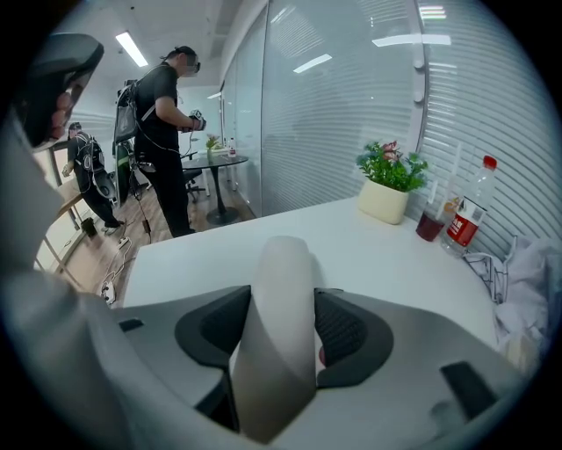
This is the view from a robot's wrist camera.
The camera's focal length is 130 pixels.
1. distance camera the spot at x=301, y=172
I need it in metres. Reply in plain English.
In this image, the depth of the spot at x=301, y=172 is roughly 0.72 metres.
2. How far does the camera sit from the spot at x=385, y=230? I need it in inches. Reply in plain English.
The estimated depth of the spot at x=385, y=230 from the camera is 9 inches.
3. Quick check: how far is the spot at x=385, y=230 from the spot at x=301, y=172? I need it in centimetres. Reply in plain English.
The spot at x=385, y=230 and the spot at x=301, y=172 are 58 centimetres apart.
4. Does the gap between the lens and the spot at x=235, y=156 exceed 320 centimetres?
No
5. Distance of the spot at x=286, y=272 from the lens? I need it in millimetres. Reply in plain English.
The spot at x=286, y=272 has a depth from the camera of 100 millimetres.
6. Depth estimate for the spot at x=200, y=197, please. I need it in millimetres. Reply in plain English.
Seen from the camera, the spot at x=200, y=197 lies at a depth of 2212 millimetres.
